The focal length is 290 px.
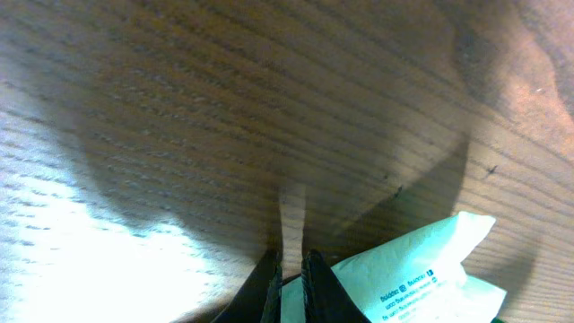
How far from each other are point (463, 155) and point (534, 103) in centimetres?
2.8

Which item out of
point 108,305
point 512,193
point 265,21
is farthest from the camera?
point 512,193

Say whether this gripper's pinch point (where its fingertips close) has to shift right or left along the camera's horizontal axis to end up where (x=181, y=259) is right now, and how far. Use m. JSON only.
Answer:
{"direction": "left", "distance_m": 0.030}

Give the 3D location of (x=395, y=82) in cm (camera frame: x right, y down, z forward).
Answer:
(2.8, -2.1, 7.6)

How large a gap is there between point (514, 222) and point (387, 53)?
0.10 meters

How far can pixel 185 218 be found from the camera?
78 mm

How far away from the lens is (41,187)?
0.211 ft

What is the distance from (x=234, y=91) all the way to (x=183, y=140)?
17mm

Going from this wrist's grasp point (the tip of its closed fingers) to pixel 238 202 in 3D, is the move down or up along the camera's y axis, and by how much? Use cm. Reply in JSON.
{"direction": "up", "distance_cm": 2.3}

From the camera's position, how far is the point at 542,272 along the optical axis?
155 mm

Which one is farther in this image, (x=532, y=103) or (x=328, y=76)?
(x=532, y=103)

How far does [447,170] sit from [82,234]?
109 millimetres

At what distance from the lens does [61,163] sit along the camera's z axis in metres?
0.06

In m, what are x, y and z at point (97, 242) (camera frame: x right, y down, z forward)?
(-0.050, 0.021, 0.074)

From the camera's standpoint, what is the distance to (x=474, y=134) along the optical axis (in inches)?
3.64

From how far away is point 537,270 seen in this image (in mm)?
153

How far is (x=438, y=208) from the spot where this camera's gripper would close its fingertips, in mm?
59

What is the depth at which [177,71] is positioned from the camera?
0.06 m

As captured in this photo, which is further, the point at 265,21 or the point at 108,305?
the point at 108,305

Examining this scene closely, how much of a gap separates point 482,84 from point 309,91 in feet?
0.17

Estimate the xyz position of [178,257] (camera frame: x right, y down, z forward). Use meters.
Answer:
(-0.032, 0.027, 0.084)

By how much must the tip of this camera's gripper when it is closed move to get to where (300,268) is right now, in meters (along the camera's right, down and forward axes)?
(0.005, 0.003, 0.005)

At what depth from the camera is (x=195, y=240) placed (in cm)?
8.3

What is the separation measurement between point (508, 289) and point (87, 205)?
19.4 centimetres

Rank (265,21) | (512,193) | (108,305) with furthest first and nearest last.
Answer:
(512,193), (108,305), (265,21)

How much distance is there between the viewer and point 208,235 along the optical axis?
83mm
